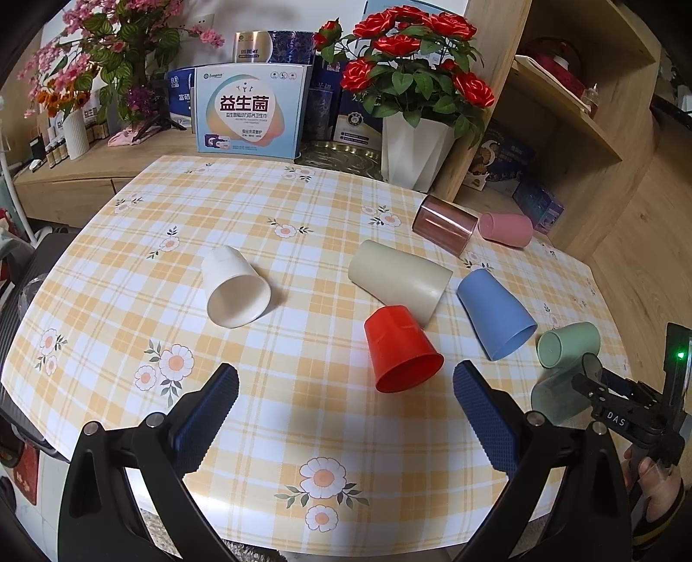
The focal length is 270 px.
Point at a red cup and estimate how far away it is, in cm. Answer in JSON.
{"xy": [405, 358], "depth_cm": 20.4}
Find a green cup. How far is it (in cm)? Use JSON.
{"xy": [561, 346], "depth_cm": 26.0}
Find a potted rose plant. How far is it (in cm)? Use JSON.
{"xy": [428, 104], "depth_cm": 34.8}
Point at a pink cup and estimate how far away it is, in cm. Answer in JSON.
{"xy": [510, 229], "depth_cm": 43.5}
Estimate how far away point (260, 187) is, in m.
0.425
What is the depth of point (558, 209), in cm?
57.0
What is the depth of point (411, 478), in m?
0.188
